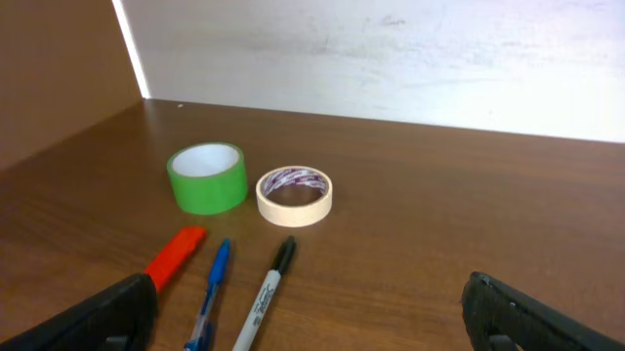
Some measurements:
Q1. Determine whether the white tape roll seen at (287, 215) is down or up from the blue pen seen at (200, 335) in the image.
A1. Up

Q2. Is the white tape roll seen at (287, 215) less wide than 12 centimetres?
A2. Yes

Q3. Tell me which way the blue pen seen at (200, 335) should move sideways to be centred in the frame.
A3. Right

